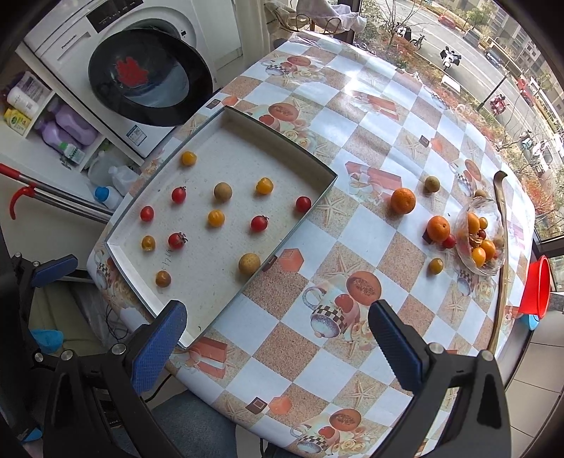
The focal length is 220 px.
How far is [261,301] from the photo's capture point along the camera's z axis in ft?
0.868

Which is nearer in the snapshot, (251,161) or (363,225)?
(363,225)

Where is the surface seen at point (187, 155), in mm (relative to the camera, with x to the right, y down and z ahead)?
(-133, -126, 286)

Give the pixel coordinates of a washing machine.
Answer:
(148, 78)

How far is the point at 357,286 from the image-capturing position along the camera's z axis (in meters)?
0.261

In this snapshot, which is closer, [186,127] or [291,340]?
[291,340]

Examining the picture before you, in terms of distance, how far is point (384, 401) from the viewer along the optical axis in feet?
0.740

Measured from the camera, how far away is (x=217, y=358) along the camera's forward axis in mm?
252

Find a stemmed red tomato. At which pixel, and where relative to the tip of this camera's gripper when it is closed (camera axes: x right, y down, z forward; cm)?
(176, 240), offset (-13.0, -3.6, 13.0)

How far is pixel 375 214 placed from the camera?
27.6cm

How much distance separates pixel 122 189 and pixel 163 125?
307 millimetres

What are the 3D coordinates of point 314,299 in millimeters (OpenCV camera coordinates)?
(47, 73, 261)

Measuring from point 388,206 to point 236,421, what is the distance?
0.379m

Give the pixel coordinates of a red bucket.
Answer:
(538, 289)

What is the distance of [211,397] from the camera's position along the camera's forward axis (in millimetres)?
236

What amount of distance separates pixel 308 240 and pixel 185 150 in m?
0.224

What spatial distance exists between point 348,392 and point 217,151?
40.1cm

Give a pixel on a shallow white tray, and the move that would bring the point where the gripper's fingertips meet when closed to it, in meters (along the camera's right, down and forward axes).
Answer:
(310,208), offset (0.039, -0.075, 0.124)

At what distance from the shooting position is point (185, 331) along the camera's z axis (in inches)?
10.08

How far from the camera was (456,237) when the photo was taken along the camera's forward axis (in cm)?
24.3

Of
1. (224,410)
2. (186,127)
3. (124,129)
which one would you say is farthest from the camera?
(124,129)
